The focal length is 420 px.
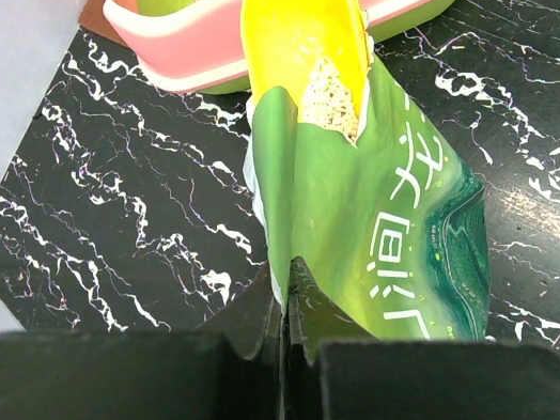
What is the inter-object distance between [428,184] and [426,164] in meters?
0.013

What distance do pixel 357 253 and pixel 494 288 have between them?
0.224 meters

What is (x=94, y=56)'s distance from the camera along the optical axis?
1.950 ft

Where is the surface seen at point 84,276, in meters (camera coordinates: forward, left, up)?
(0.552, 0.256, -0.087)

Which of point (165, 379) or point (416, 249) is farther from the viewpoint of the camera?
point (416, 249)

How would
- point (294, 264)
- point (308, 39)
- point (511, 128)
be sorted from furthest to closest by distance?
point (511, 128)
point (308, 39)
point (294, 264)

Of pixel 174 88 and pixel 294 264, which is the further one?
pixel 174 88

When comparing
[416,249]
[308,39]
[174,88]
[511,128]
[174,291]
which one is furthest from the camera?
[174,291]

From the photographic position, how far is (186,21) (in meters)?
0.346

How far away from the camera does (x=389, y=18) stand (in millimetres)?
338

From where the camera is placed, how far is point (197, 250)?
0.482 metres

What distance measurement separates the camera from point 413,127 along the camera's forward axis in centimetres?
21.6

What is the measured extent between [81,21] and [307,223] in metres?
0.603

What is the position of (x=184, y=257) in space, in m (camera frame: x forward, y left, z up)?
(0.489, 0.111, -0.055)

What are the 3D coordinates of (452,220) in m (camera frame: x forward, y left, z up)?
(0.276, -0.116, -0.007)

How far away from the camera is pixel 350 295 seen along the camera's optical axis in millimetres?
183

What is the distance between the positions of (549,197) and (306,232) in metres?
0.290

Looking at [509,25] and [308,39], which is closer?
[308,39]

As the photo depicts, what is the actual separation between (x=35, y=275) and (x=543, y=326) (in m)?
0.617

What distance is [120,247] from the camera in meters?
0.532

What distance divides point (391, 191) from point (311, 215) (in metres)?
0.073

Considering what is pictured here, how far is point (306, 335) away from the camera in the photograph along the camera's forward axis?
0.079 m

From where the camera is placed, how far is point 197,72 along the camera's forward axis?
15.82 inches
